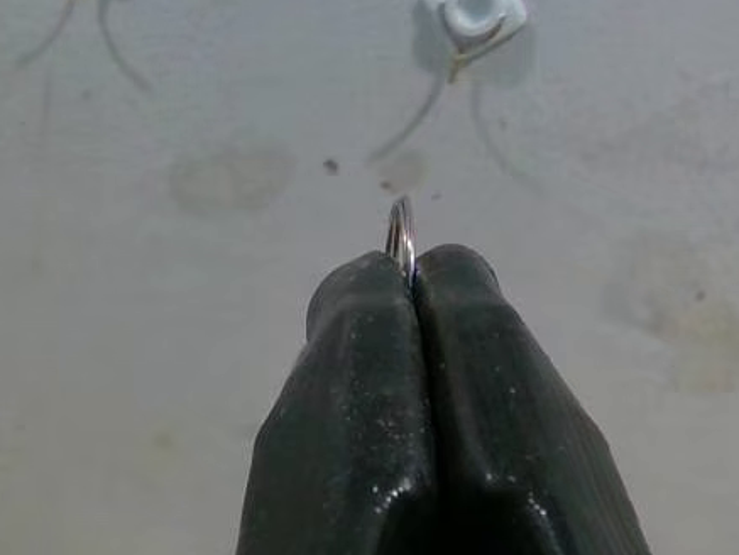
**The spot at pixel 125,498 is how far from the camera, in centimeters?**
~49.5 cm

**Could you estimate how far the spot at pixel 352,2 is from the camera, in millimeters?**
~363 mm

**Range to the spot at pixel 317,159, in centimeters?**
~39.2 cm

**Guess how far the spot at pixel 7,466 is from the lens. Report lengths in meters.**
~0.513 m

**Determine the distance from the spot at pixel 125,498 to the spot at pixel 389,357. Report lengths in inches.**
~19.2 in

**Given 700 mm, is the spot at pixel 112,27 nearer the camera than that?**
yes

